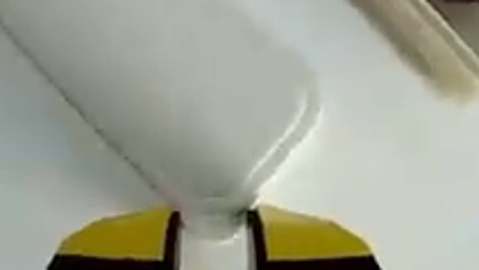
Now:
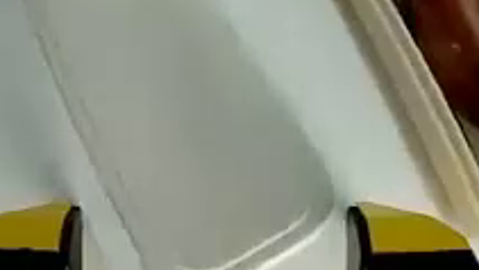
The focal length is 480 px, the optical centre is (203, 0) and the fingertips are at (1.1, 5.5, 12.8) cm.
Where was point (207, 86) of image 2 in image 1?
[185, 29]
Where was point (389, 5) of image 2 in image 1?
out of view
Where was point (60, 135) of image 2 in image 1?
[61, 131]
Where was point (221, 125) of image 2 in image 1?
[206, 58]
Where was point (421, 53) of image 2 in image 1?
out of view
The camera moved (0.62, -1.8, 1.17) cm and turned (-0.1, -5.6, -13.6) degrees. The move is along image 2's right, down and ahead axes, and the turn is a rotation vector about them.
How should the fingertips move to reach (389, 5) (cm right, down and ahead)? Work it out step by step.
Match in image 1: out of view, so can't triangulate
Estimated depth ≈ 13.5 cm
Right of the camera ≈ 5.5 cm
Down from the camera ≈ 0.2 cm
Offset = (right, down, depth) − fingertips = (5.5, 0.2, 13.5) − (1.1, 5.5, 12.8) = (4.4, -5.3, 0.7) cm
Would the fingertips close on that exact spot? no
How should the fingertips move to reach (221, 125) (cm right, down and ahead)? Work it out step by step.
Match in image 1: (206, 58)
Lens distortion: small
Corrected for the turn = (206, 58) rotated by (0.1, 5.6, 13.6) degrees = (239, 62)
Disparity in y = 62 − 125 = -63 px
Pixels from centre = 62 − 0 = 62 px
Depth = (focal length × move down − pixels from centre × move ahead) ÷ disparity = (480 × (-1.8) − 62 × 1.17) ÷ (-63) = (-864 − 72.54) ÷ (-63) = -936.54 ÷ (-63) = 14.9 cm
Right of the camera = (x − centre x) × depth ÷ focal length = (221 − 203) × 14.9 ÷ 480 = 0.6 cm
Down from the camera = (y − centre y) × depth ÷ focal length = (125 − 0) × 14.9 ÷ 480 = 3.9 cm
Offset = (right, down, depth) − fingertips = (0.6, 3.9, 14.9) − (1.1, 5.5, 12.8) = (-0.5, -1.6, 2.1) cm
Would the fingertips close on that exact spot? no
